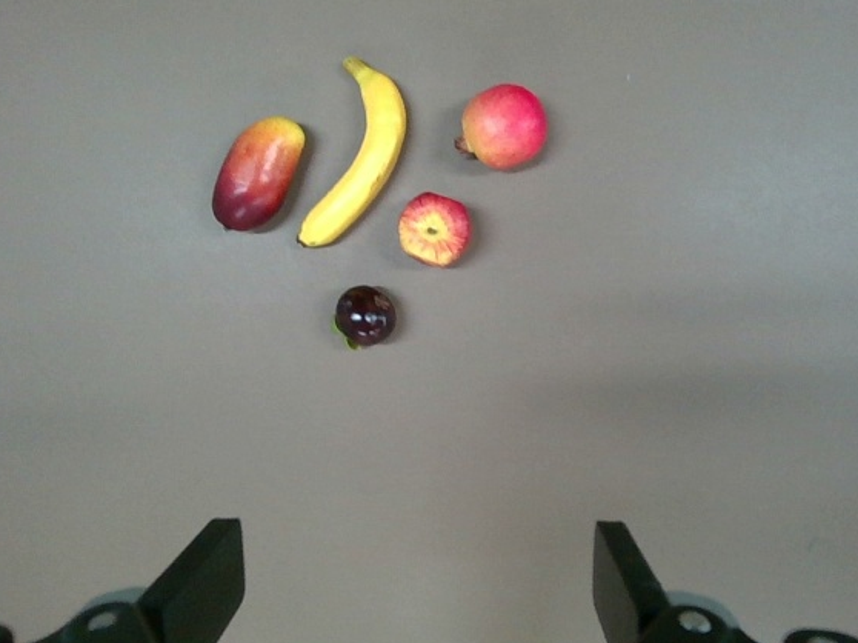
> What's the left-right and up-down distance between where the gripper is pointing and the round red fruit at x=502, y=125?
5.1 cm to the right and 20.8 cm up
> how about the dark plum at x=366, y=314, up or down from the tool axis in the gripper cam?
up
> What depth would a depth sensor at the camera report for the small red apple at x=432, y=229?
55.3 cm
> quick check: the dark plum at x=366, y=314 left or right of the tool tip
left
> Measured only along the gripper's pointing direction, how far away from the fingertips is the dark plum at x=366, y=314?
41.5 cm
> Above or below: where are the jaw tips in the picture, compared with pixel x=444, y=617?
above
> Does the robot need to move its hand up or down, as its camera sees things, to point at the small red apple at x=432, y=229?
up
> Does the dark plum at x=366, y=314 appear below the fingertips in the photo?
no
